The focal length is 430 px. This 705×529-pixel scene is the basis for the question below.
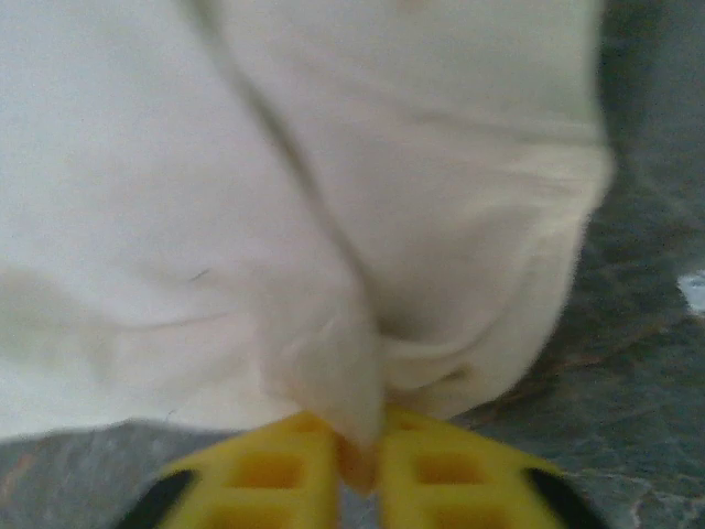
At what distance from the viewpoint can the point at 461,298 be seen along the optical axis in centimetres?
8.4

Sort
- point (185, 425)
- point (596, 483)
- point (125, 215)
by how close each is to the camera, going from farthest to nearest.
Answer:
point (185, 425)
point (125, 215)
point (596, 483)

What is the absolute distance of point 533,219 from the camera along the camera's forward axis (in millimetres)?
74

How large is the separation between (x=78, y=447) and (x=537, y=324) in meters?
0.17

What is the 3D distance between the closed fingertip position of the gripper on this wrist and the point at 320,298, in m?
0.03

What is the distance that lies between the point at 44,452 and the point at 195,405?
100 mm

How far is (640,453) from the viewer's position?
8.3 centimetres

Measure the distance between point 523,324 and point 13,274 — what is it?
0.488 ft

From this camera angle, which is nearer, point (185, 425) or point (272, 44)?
point (272, 44)

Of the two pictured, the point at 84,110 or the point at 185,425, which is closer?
the point at 84,110

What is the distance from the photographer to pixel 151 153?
0.10 meters

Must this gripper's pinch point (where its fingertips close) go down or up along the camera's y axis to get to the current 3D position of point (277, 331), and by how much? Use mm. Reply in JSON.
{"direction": "up", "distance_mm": 19}

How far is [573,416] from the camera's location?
0.09 meters

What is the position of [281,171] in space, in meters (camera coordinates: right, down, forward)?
(-0.015, -0.018, 0.088)

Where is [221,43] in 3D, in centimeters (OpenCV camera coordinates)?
(-2.5, -4.0, 7.9)

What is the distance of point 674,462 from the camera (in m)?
0.08

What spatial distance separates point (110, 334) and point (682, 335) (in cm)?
14.3

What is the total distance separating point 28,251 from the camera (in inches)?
5.01

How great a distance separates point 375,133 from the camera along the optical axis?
0.08m

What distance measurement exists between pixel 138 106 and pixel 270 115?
3.4 cm

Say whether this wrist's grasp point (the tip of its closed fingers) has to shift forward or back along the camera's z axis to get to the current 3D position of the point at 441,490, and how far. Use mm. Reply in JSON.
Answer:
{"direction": "back", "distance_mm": 34}

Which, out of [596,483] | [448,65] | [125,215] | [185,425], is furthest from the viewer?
[185,425]

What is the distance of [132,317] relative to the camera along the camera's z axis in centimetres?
12.4

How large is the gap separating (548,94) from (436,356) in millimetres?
52

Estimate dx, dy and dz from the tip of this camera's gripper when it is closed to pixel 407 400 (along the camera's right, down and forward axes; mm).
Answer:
(11, -4, 1)

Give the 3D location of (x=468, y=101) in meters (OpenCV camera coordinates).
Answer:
(0.018, -0.026, 0.069)
